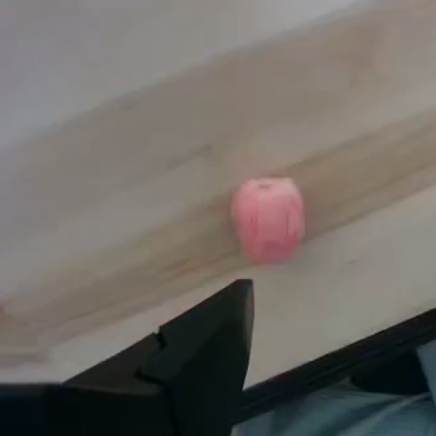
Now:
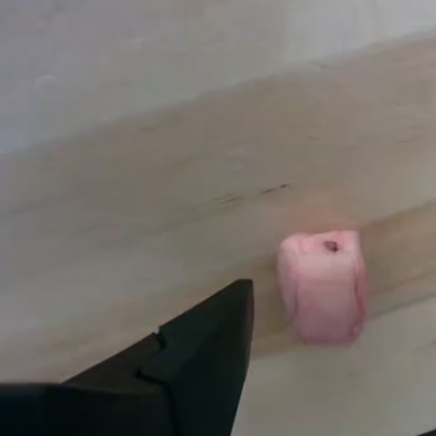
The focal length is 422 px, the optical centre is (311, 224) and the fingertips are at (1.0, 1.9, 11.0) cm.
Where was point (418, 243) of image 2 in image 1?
[332, 178]
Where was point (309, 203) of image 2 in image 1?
[244, 153]
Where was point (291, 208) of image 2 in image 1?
[232, 159]
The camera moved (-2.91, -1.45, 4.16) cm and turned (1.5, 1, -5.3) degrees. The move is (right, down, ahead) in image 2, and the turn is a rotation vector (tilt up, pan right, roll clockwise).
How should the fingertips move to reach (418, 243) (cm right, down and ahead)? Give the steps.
Same point in image 1: (332, 178)
Lens distortion: small
Corrected for the turn = (332, 178) rotated by (-1.5, -1, 5.3) degrees = (328, 191)
Parallax in x = 328 - 418 = -90 px
Pixels from centre = 328 - 311 = 17 px
Depth = (focal length * move right - pixels from centre * move ahead) / parallax = (422 * (-2.91) - 17 * 4.16) / (-90) = (-1228.02 - 70.72) / (-90) = -1298.74 / (-90) = 14.4 cm
Right of the camera = (x - centre x) * depth / focal length = (418 - 311) * 14.4 / 422 = 3.7 cm
Down from the camera = (y - centre y) * depth / focal length = (243 - 224) * 14.4 / 422 = 0.6 cm
From the fingertips = (right, down, depth) - fingertips = (3.7, 0.6, 14.4) - (1.0, 1.9, 11.0) = (2.7, -1.3, 3.4) cm
Between the fingers? no
